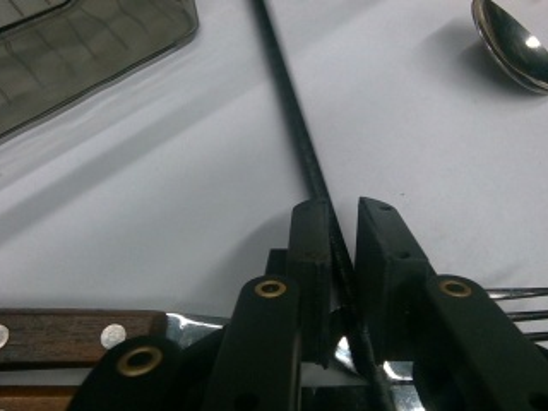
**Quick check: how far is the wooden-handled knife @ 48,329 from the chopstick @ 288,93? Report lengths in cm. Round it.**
Just about 10 cm.

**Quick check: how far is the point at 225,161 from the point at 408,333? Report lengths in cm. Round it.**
Just about 8 cm.

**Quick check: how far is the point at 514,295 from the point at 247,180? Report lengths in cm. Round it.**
Just about 9 cm.

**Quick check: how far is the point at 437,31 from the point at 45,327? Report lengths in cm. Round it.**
Just about 17 cm.

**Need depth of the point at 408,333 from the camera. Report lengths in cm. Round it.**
I'd say 7 cm.

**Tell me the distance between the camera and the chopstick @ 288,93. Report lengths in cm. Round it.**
Roughly 14 cm from the viewpoint.

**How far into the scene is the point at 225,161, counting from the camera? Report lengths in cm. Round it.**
I'd say 13 cm.

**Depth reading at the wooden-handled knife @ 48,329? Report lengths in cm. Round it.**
Close to 10 cm.

